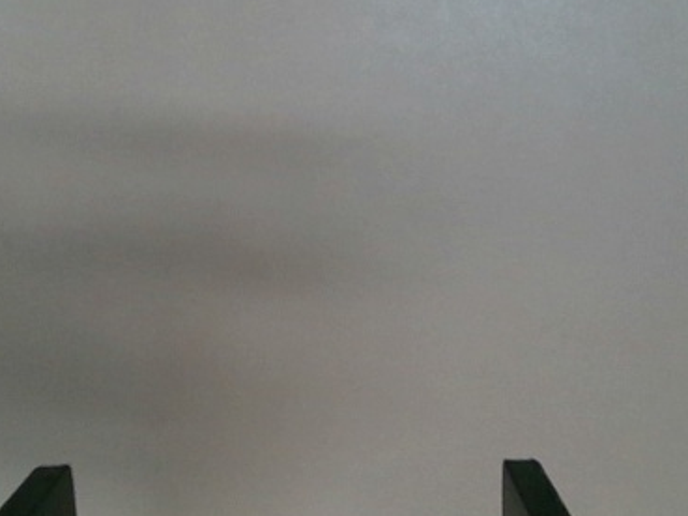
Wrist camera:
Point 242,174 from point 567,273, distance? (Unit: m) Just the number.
0.268
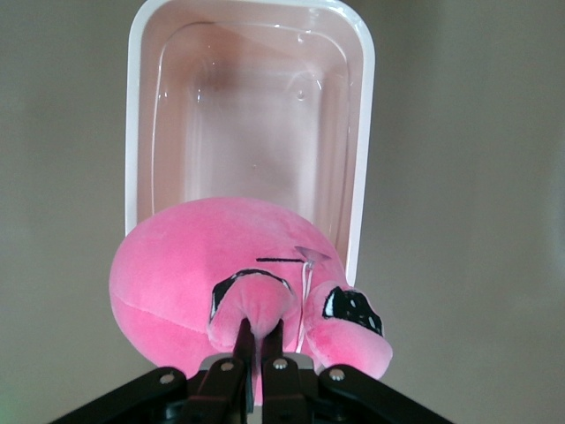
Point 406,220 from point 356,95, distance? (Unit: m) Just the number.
0.211
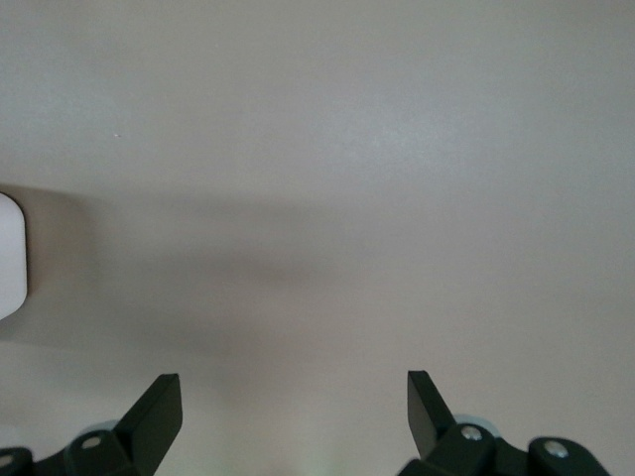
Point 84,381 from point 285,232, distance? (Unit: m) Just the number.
0.427
